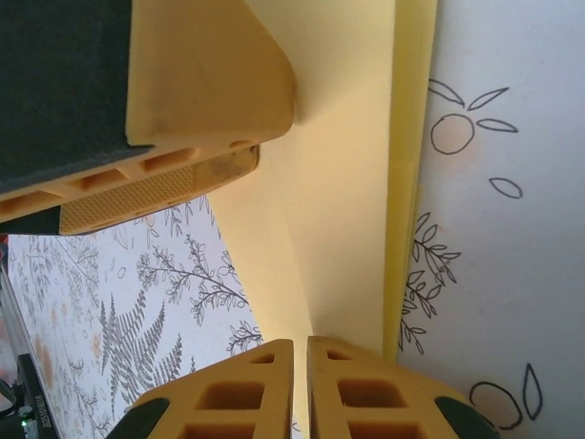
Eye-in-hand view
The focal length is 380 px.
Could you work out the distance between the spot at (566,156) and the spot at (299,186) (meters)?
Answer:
approx 0.058 m
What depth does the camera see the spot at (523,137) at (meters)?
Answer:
Roughly 0.064 m.
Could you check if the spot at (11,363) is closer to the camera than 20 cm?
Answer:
no
